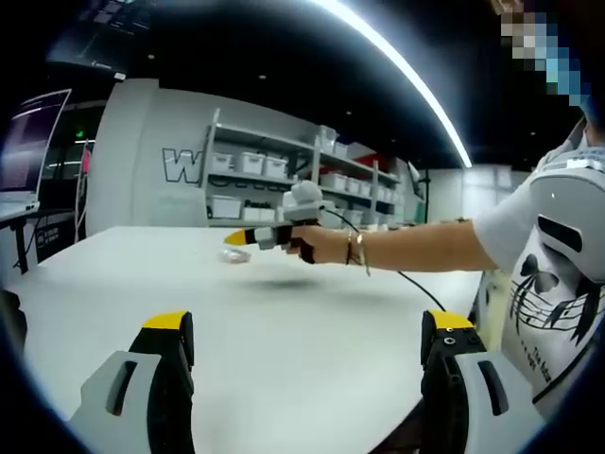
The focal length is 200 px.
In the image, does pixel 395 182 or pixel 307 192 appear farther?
pixel 395 182

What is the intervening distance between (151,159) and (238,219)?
1778mm

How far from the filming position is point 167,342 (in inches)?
2.49

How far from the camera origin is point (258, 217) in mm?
3176

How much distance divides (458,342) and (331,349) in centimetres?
15.5

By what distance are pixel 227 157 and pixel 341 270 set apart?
2696 millimetres

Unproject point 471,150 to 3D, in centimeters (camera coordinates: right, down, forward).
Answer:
(470.5, -221.0, 397.2)

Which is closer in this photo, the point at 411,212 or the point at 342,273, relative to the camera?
the point at 342,273

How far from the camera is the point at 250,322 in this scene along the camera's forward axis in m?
0.229

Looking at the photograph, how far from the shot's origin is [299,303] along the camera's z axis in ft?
0.993

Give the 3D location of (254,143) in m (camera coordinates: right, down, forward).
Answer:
(-0.842, -1.376, 2.979)

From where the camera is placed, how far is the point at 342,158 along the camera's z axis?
369.5 centimetres

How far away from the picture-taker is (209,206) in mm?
2754

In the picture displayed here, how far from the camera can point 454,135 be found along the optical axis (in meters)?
3.170

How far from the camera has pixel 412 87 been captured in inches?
98.91

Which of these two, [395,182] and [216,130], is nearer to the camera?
[216,130]

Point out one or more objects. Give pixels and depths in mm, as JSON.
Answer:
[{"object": "broad white table", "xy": [312, 332], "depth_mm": 221}]

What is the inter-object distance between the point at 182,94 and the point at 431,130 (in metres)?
5.288
